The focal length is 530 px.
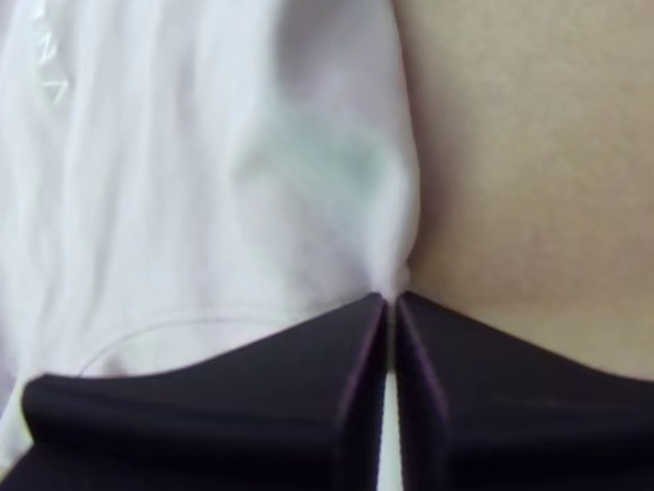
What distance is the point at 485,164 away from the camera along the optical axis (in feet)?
0.349

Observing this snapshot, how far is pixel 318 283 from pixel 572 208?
0.058 m

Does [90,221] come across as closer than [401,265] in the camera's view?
No

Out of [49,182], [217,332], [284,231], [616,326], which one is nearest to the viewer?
[616,326]

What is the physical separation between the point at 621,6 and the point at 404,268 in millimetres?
73

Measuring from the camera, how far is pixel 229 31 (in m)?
0.126

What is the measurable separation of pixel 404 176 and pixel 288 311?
43 mm

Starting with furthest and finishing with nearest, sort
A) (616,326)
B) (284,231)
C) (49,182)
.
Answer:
(49,182), (284,231), (616,326)

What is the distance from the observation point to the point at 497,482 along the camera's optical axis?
4.0 cm

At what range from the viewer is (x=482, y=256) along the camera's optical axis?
0.111 metres

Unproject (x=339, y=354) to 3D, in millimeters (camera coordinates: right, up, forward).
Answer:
(2, -14, 69)

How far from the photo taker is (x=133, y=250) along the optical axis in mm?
160

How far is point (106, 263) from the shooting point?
169 mm

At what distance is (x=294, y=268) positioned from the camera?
12.3cm

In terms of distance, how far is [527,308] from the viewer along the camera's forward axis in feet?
0.357

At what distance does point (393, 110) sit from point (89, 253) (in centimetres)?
12.2

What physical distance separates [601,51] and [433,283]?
2.45 inches

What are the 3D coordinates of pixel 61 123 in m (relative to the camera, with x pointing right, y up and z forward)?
(-0.096, 0.040, 0.167)

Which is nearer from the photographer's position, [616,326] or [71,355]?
[616,326]

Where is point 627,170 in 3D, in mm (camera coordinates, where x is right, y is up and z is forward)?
(60, 14, 93)

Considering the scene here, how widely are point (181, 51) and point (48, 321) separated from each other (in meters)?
0.125

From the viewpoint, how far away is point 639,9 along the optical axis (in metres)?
0.084

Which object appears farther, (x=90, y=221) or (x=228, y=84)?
(x=90, y=221)
